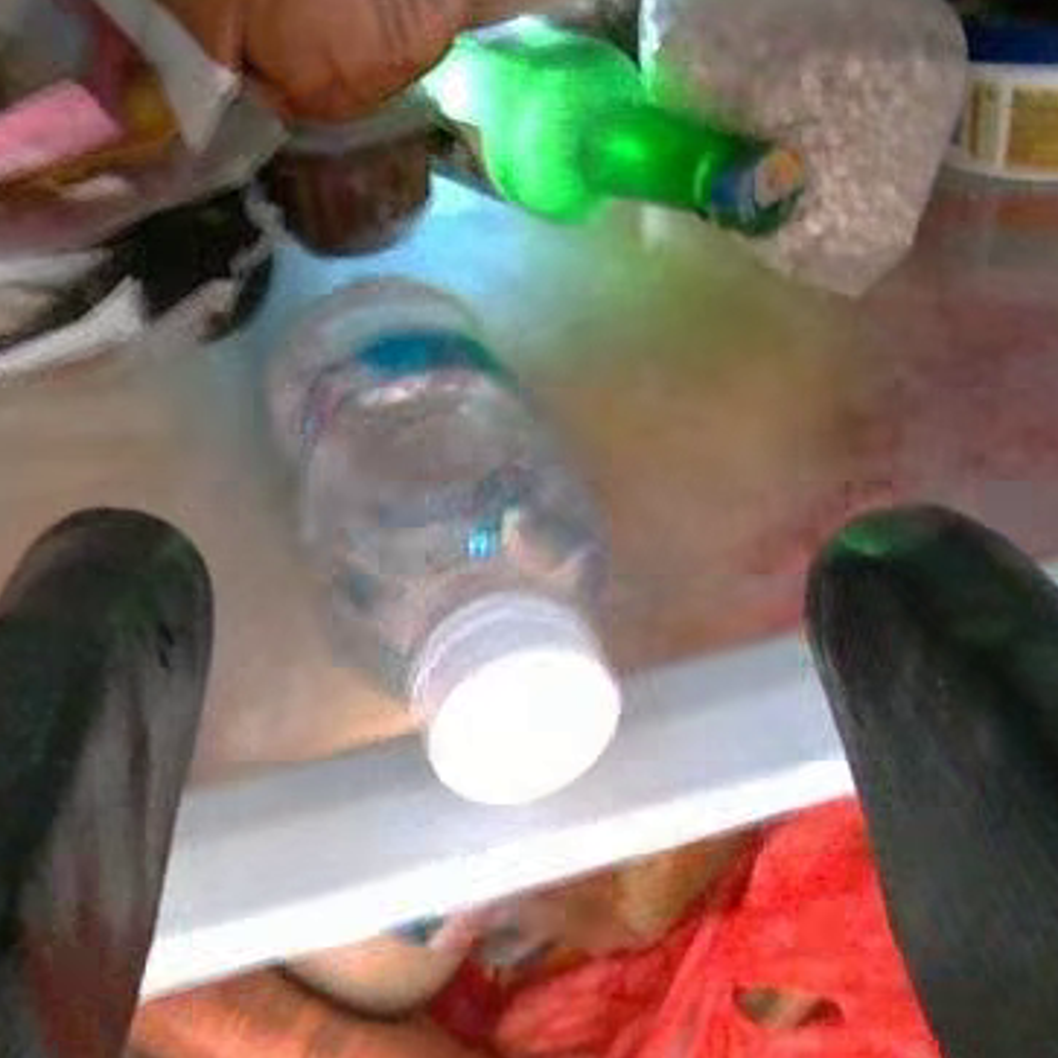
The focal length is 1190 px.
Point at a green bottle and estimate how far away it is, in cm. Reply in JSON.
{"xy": [572, 132], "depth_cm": 41.1}
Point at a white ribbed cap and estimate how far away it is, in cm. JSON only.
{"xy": [514, 680], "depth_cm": 18.1}
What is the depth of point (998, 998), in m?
0.07
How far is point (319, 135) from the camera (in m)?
0.39
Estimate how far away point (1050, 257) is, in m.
0.37
